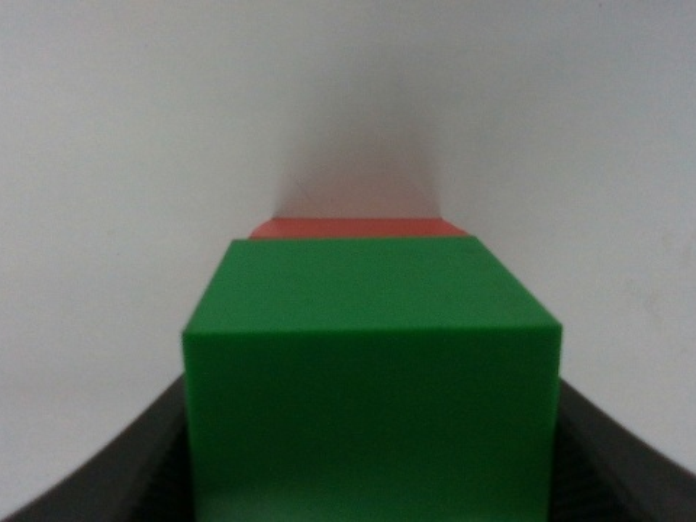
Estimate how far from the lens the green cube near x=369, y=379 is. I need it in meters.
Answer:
0.093 m.
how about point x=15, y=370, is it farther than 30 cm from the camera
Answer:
No.
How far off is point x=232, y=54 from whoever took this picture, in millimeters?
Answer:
178 mm.
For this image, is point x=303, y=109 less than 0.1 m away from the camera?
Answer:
No.
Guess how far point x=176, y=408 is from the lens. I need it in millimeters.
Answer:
101 mm.
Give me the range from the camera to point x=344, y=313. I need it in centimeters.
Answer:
9.8 cm.
